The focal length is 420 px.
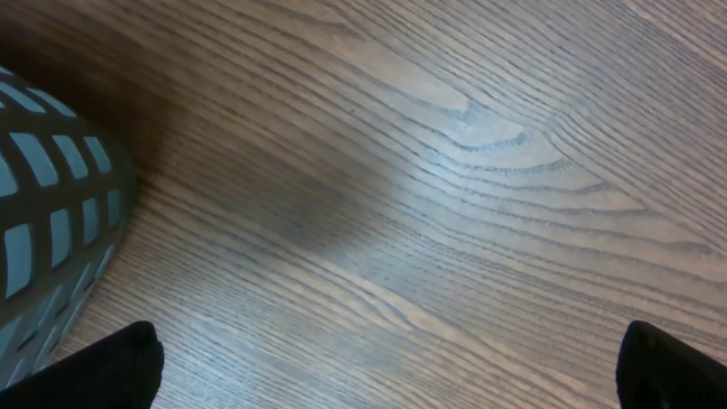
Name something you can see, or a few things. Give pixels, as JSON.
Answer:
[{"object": "mesh basket", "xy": [26, 249]}]

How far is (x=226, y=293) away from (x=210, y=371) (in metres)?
0.05

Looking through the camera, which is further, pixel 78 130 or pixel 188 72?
pixel 188 72

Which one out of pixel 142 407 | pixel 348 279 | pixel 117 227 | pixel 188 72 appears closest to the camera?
pixel 142 407

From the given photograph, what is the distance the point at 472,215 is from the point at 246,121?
141 millimetres

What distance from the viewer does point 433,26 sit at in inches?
9.10

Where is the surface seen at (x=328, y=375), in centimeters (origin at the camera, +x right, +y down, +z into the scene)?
(-2.2, 10.8, 26.9)

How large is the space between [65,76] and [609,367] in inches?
10.68

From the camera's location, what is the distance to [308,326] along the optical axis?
0.26 meters

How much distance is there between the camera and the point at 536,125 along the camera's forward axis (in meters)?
0.24

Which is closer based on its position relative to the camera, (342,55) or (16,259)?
(16,259)

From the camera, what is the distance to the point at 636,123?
0.25 meters

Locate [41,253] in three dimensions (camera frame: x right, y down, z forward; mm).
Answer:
(-100, 15, 132)

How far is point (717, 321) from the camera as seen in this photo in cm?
27.7

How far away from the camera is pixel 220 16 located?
0.22 meters

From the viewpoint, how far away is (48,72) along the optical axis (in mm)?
224

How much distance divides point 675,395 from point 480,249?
18.6 centimetres

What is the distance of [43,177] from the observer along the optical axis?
136 millimetres
